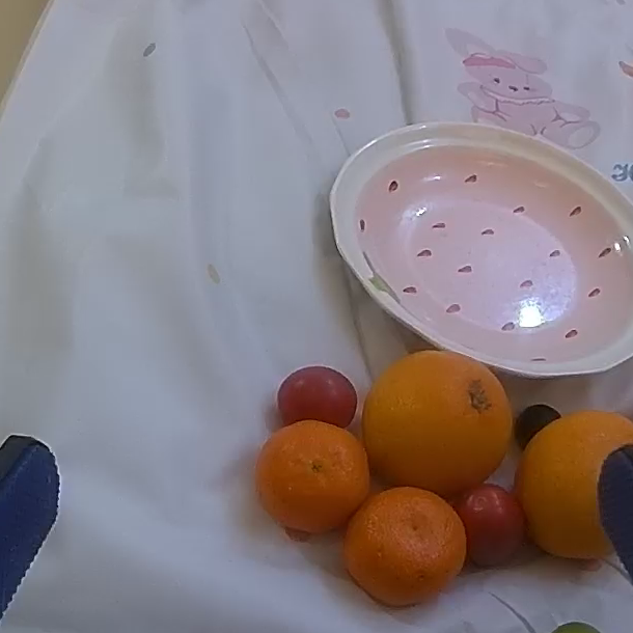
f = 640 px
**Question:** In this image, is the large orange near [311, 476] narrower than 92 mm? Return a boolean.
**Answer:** True

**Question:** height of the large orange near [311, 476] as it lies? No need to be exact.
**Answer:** It's 19 mm tall.

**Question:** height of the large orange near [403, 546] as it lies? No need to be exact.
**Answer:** It stands 18 mm high.

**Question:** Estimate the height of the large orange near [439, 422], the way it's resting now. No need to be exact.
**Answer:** Its top is 27 mm up.

